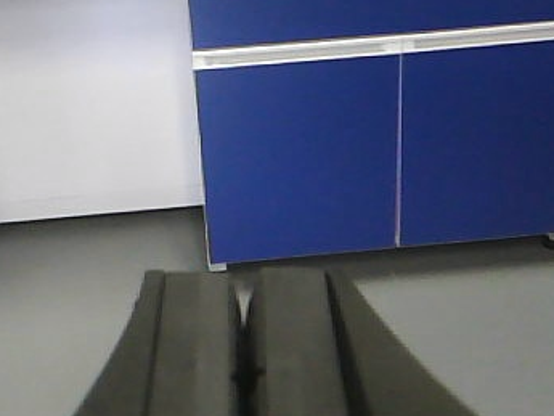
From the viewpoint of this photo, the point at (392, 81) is 1.50 metres away.
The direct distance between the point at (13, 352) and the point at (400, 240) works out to 0.80 metres.
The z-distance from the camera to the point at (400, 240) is 1.68 metres.
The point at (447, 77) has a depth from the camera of 1.51 metres.
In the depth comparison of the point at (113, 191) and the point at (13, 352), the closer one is the point at (13, 352).
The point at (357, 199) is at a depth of 1.62 metres.
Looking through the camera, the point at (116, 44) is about 1.75 metres away.
